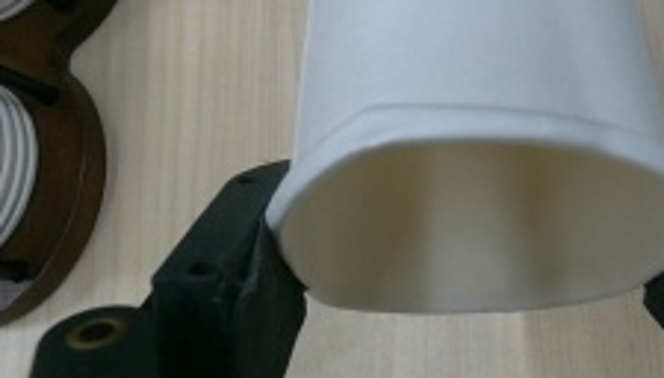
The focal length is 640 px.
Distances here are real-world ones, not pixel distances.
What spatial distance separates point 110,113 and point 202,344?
7.85 inches

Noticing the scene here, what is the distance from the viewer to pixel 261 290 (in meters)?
0.079

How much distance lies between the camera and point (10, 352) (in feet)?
0.824

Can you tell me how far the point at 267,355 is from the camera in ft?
0.273

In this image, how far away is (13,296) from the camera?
239mm

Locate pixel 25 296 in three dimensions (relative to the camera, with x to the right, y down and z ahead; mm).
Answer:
(-105, 37, 241)

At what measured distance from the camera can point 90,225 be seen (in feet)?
0.797

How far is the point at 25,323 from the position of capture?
25.1cm

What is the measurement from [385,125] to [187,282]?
0.091 feet

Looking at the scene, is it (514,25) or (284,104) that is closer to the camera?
(514,25)

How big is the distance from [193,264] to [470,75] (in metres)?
0.037

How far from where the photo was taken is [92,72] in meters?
0.263

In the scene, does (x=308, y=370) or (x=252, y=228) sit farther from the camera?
(x=308, y=370)

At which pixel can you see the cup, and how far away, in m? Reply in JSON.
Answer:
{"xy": [479, 28], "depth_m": 0.061}

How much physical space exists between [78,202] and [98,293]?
0.033m

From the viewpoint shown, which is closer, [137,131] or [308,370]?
[308,370]

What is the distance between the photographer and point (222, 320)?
7.1 cm

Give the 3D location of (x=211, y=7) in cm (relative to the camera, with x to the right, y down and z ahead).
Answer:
(-4.4, -6.8, 24.5)
